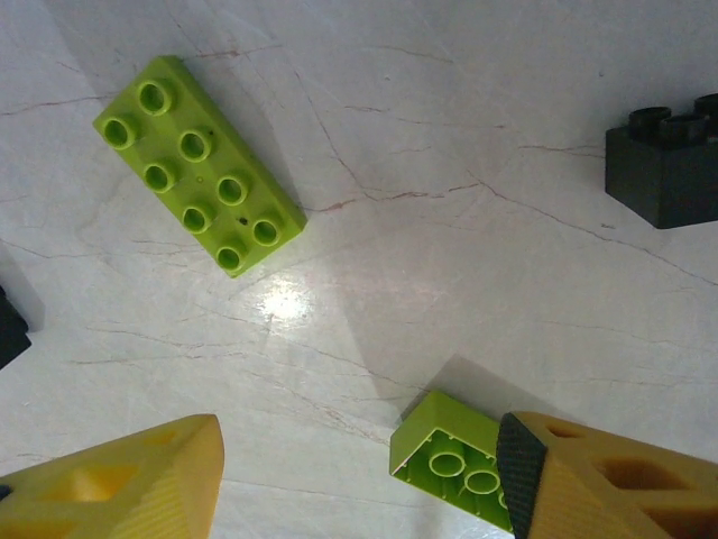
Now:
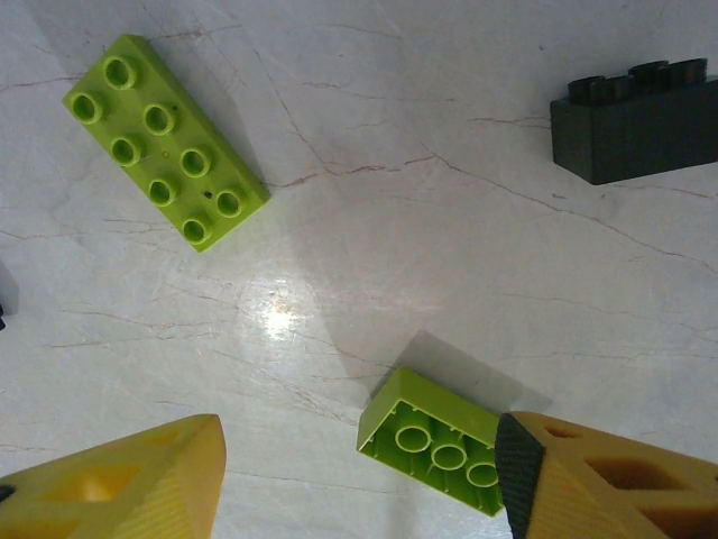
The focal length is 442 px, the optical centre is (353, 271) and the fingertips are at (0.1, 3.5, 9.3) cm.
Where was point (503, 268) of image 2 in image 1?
[544, 296]
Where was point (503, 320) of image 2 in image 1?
[541, 346]
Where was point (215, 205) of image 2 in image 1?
[251, 232]
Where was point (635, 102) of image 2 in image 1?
[710, 148]
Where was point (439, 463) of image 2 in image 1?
[471, 487]
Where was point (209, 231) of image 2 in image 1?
[244, 259]
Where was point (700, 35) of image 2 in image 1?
out of view
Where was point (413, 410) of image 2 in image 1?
[449, 438]
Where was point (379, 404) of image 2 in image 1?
[413, 429]
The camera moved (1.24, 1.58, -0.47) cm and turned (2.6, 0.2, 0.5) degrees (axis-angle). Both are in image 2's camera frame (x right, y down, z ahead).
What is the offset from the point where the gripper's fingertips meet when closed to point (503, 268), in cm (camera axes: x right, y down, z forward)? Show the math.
Same point in image 1: (544, 296)
Lens distortion: small
Corrected for the turn = (544, 296) rotated by (-2.6, -0.2, -0.5) degrees = (543, 314)
Parallax in y = 314 − 268 = 46 px
Pixels from centre = 314 − 271 = 43 px
Depth = (focal length × move down − pixels from centre × move ahead) / parallax = (442 × 1.58 − 43 × (-0.47)) / 46 = (698.36 − (-20.21)) / 46 = 718.57 / 46 = 15.6 cm
Right of the camera = (x − centre x) × depth / focal length = (503 − 353) × 15.6 / 442 = 5.3 cm
Down from the camera = (y − centre y) × depth / focal length = (268 − 271) × 15.6 / 442 = -0.1 cm
From the fingertips = (right, down, depth) − fingertips = (5.3, -0.1, 15.6) − (0.1, 3.5, 9.3) = (5.2, -3.6, 6.3) cm
Between the fingers? no
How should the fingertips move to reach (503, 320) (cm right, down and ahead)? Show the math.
Same point in image 1: (541, 346)
Lens distortion: small
Corrected for the turn = (541, 346) rotated by (-2.6, -0.2, -0.5) degrees = (542, 365)
Parallax in y = 365 − 320 = 45 px
Pixels from centre = 365 − 271 = 94 px
Depth = (focal length × move down − pixels from centre × move ahead) / parallax = (442 × 1.58 − 94 × (-0.47)) / 45 = (698.36 − (-44.18)) / 45 = 742.54 / 45 = 16.5 cm
Right of the camera = (x − centre x) × depth / focal length = (503 − 353) × 16.5 / 442 = 5.6 cm
Down from the camera = (y − centre y) × depth / focal length = (320 − 271) × 16.5 / 442 = 1.8 cm
From the fingertips = (right, down, depth) − fingertips = (5.6, 1.8, 16.5) − (0.1, 3.5, 9.3) = (5.5, -1.7, 7.2) cm
Between the fingers? no
